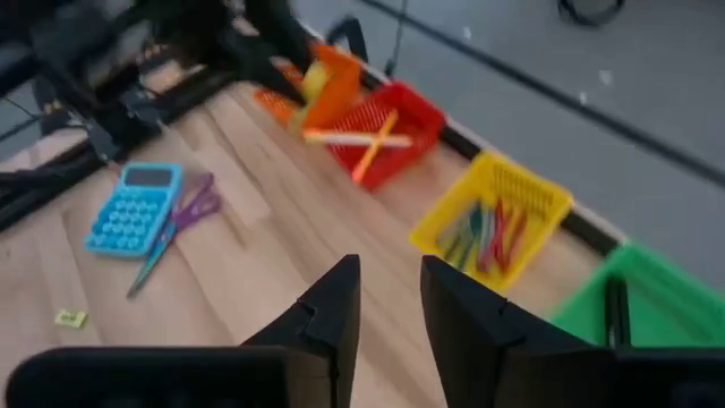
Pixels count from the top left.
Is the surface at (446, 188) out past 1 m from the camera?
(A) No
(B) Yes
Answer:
A
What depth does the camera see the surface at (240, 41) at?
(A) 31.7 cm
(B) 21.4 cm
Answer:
B
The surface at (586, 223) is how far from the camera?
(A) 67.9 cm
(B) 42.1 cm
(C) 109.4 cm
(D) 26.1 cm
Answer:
B
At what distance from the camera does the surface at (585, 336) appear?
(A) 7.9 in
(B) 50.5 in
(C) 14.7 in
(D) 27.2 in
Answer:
C
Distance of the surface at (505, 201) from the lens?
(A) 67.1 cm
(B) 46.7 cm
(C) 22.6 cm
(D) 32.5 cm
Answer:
B
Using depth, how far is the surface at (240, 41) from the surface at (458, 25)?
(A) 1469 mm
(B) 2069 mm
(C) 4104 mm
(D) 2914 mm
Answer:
B
